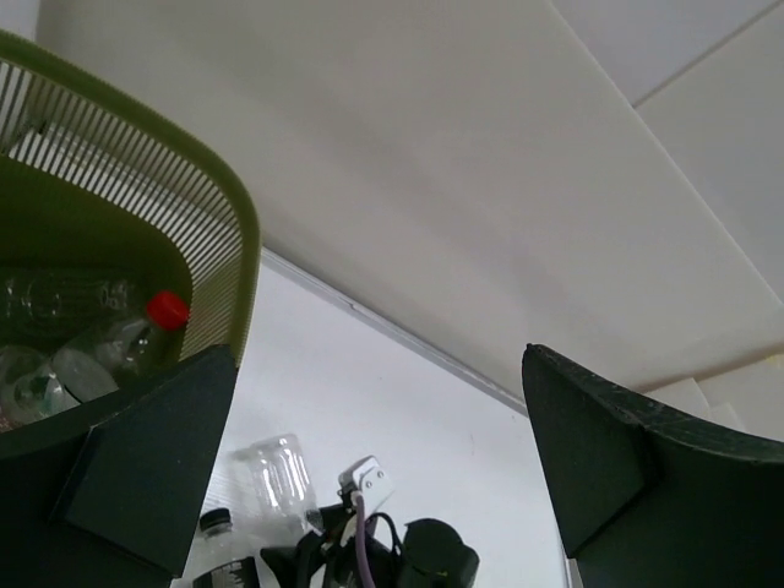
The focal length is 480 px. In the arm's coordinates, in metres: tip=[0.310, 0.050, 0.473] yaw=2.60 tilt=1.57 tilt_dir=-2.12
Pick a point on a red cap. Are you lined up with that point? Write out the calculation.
Red cap: at (167, 309)
Where the gripper would land if lowered straight down: (33, 565)
Gap right in the image ~ -0.011 m, ignoring height (the point only appears right of the landing spot because of the viewpoint)
Gap up in the image ~ 0.159 m
Image right, in the arm's axes = (cos(yaw), sin(yaw)) = (cos(2.60), sin(2.60)) = (-0.857, 0.516)
Image up, in the arm's axes = (-sin(yaw), cos(yaw)) = (-0.516, -0.857)
Move = gap right * image right + gap up * image up = -0.011 * (-0.857, 0.516) + 0.159 * (-0.516, -0.857) = (-0.073, -0.142) m
Goal = tip + move = (0.310, 0.050) + (-0.073, -0.142) = (0.237, -0.092) m
Distance to move = sqrt((-0.073)**2 + (-0.142)**2) = 0.160 m
Lined up (within 0.02 m)? 0.160 >= 0.02, so no
